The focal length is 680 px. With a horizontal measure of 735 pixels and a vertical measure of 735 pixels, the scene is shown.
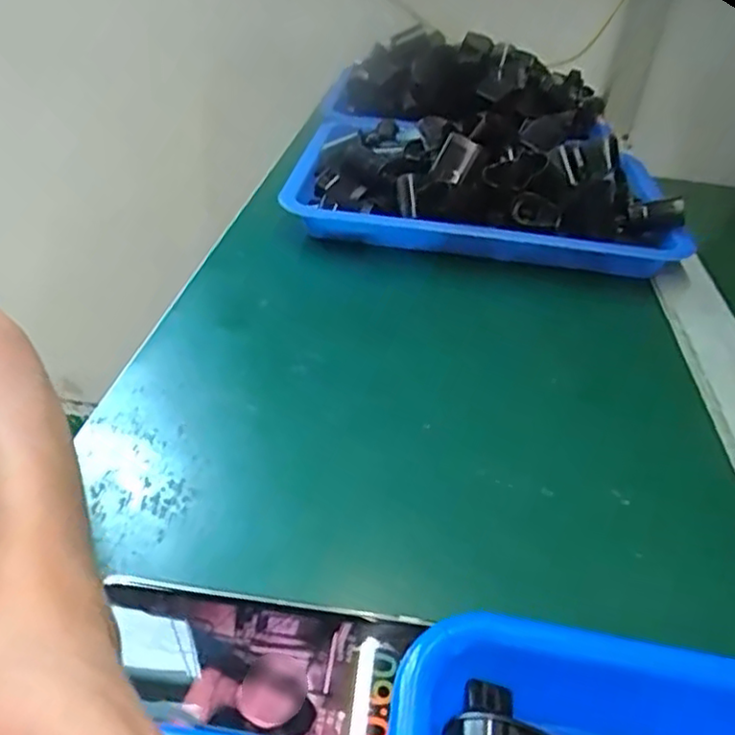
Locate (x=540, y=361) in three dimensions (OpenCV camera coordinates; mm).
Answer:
(106, -4, 417)

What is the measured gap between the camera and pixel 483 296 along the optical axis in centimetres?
49.9

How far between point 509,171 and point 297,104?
578 millimetres

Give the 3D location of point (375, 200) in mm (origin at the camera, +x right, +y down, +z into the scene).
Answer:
(7, -143, 583)

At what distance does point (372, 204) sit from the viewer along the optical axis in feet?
1.88

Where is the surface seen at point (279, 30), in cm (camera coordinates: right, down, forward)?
(-12.9, -49.6, 100.2)

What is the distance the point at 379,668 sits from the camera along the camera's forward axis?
0.25 metres

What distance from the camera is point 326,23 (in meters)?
0.94

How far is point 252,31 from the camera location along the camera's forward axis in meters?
1.08

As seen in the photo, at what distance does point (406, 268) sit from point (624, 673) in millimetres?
386

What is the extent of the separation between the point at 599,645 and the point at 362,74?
762 millimetres

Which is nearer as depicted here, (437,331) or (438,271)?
(437,331)

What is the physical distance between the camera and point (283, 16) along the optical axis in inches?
39.50

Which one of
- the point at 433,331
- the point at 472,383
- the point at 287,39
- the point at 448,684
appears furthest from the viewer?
the point at 287,39

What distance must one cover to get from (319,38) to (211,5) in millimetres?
235

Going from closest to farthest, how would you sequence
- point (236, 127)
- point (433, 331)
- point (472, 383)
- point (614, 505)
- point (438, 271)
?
point (614, 505), point (472, 383), point (433, 331), point (438, 271), point (236, 127)

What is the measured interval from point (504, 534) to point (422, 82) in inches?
22.39

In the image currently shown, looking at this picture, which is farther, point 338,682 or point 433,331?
point 433,331

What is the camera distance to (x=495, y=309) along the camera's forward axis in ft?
1.56

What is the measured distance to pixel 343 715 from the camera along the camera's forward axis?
0.771 feet

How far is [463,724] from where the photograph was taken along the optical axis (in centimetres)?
18.9

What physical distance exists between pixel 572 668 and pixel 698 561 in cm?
15.2

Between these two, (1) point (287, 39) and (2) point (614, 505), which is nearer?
(2) point (614, 505)
